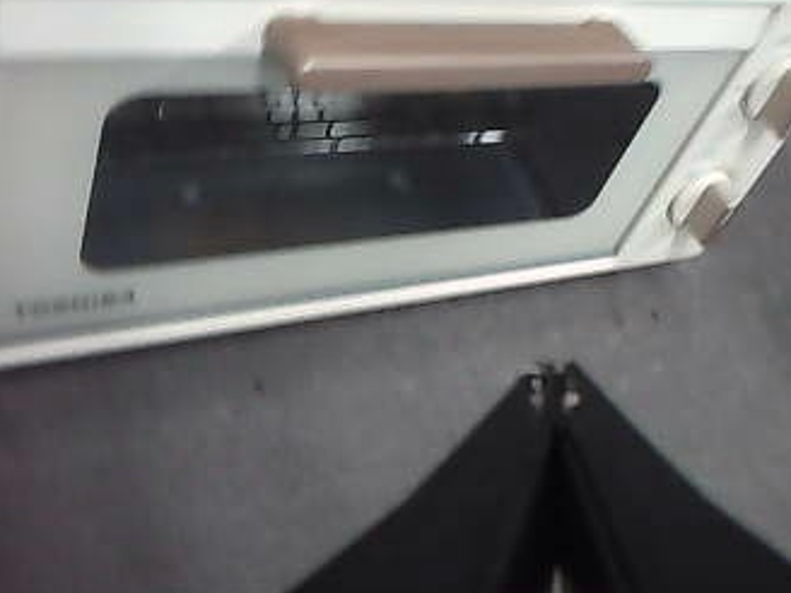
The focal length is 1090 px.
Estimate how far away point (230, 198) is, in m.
0.387
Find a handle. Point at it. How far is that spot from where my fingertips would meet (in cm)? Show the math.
Where the fingertips would meet: pixel (562, 443), depth ≈ 12.3 cm
Handle: pixel (324, 56), depth ≈ 32.3 cm
Forward = object depth - fingertip depth = 32.3 - 12.3 = 20.0 cm
Right of the fingertips ≈ -6.9 cm
Down from the fingertips ≈ -6.6 cm
Total distance = sqrt(forward^2 + right^2 + down^2) = sqrt(20.0^2 + (-6.9)^2 + (-6.6)^2) = 22.2 cm
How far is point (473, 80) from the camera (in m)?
0.350
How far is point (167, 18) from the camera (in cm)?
31.3
